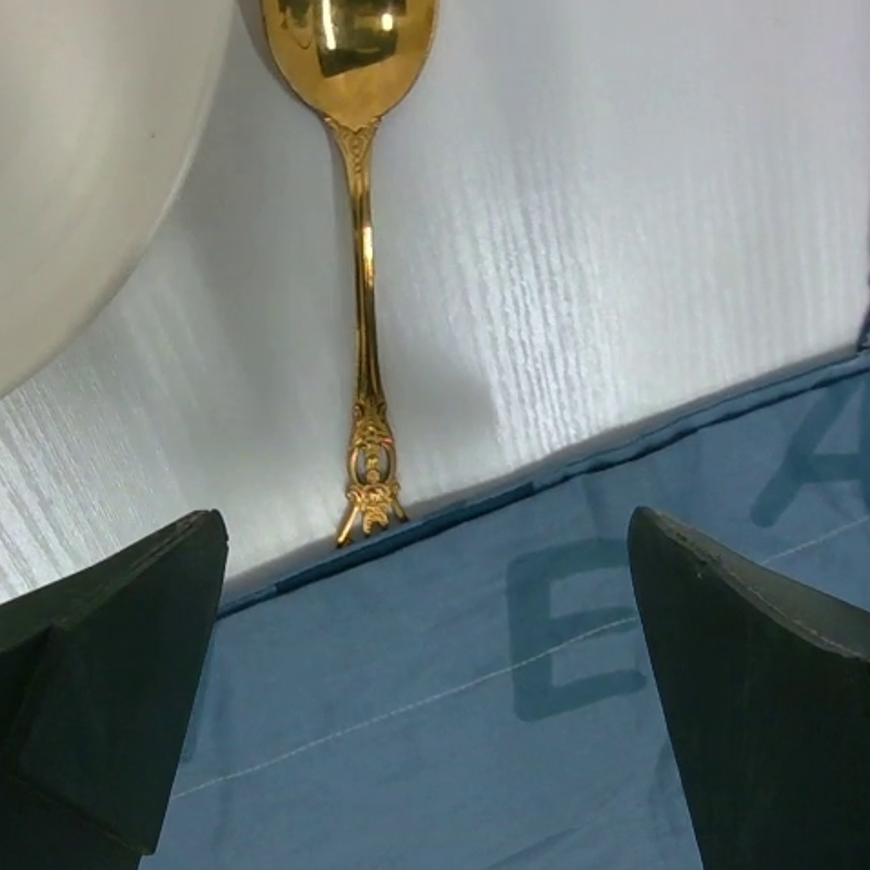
Q1. Which border of the frame, left or right, lies furthest from the plate near <13, 137>? Answer in JSON.
A1. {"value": "right"}

Q2. Rotating the image by a half turn, which half holds the plate near <13, 137>, right or left? Answer in JSON.
A2. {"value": "right"}

